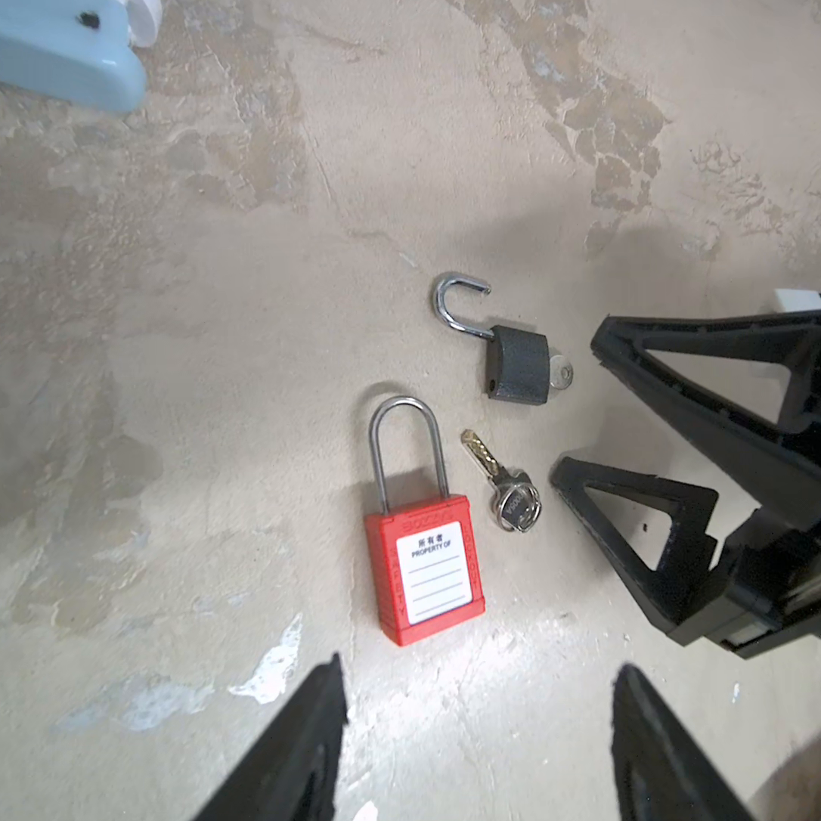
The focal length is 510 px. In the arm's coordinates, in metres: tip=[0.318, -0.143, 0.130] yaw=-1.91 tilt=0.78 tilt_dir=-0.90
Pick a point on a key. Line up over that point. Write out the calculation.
Key: pixel (515, 501)
Going straight down, the gripper lands at: (330, 597)
Offset right in the picture: about 0.082 m
Offset up in the picture: about 0.034 m
Picture right, in the arm's axes = (cos(yaw), sin(yaw)) = (cos(-1.91), sin(-1.91)) = (-0.333, -0.943)
Picture up, in the arm's axes = (-sin(yaw), cos(yaw)) = (0.943, -0.333)
Move = offset right * picture right + offset up * picture up = 0.082 * (-0.333, -0.943) + 0.034 * (0.943, -0.333) = (0.005, -0.089) m
Goal = tip + move = (0.318, -0.143) + (0.005, -0.089) = (0.323, -0.232) m
Length of the move = sqrt(0.005^2 + (-0.089)^2) = 0.089 m
Lined up already (within 0.02 m)? 0.089 >= 0.02, so no
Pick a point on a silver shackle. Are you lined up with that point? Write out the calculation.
Silver shackle: pixel (398, 400)
Going straight down, the gripper lands at: (330, 597)
Offset right in the picture: about 0.023 m
Offset up in the picture: about 0.073 m
Picture right, in the arm's axes = (cos(yaw), sin(yaw)) = (cos(-1.91), sin(-1.91)) = (-0.333, -0.943)
Picture up, in the arm's axes = (-sin(yaw), cos(yaw)) = (0.943, -0.333)
Move = offset right * picture right + offset up * picture up = 0.023 * (-0.333, -0.943) + 0.073 * (0.943, -0.333) = (0.061, -0.046) m
Goal = tip + move = (0.318, -0.143) + (0.061, -0.046) = (0.379, -0.189) m
Length of the move = sqrt(0.061^2 + (-0.046)^2) = 0.076 m
Lined up (within 0.02 m)? 0.076 >= 0.02, so no
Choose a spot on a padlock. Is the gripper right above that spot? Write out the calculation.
Padlock: pixel (424, 548)
Going straight down, the gripper lands at: (330, 597)
Offset right in the picture: about 0.030 m
Offset up in the picture: about 0.018 m
Picture right, in the arm's axes = (cos(yaw), sin(yaw)) = (cos(-1.91), sin(-1.91)) = (-0.333, -0.943)
Picture up, in the arm's axes = (-sin(yaw), cos(yaw)) = (0.943, -0.333)
Move = offset right * picture right + offset up * picture up = 0.030 * (-0.333, -0.943) + 0.018 * (0.943, -0.333) = (0.007, -0.034) m
Goal = tip + move = (0.318, -0.143) + (0.007, -0.034) = (0.325, -0.177) m
Length of the move = sqrt(0.007^2 + (-0.034)^2) = 0.035 m
Lined up (within 0.02 m)? 0.035 >= 0.02, so no
